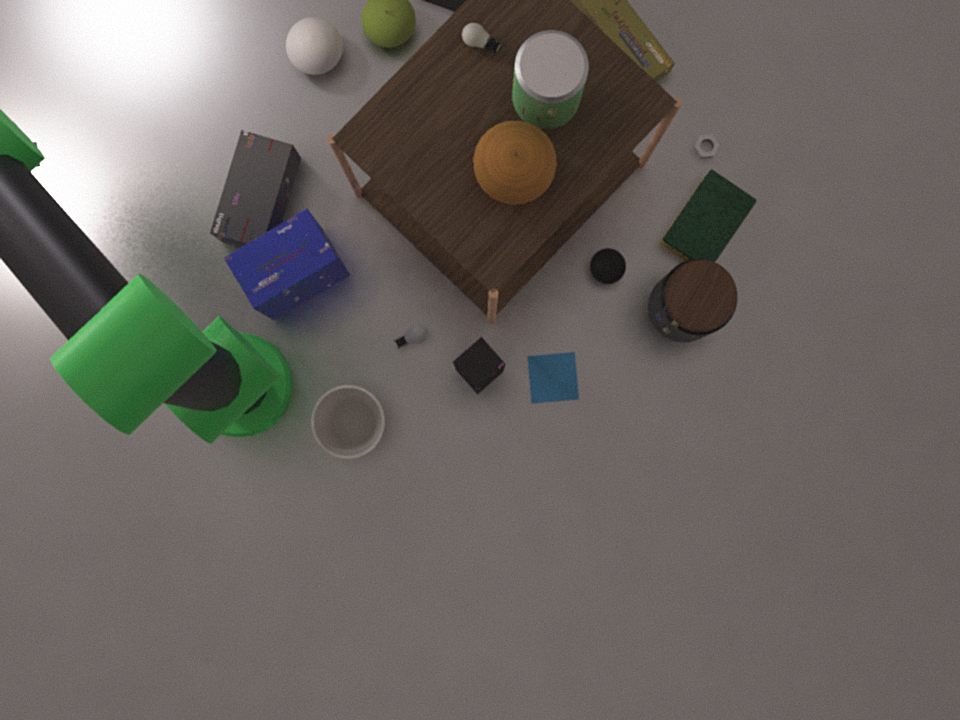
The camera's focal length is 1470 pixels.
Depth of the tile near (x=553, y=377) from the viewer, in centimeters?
It's roughly 174 cm from the lens.

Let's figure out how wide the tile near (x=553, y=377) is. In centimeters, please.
Approximately 6 cm.

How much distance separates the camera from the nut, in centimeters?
I'd estimate 175 cm.

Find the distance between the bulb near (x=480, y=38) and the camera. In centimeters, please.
142 cm.

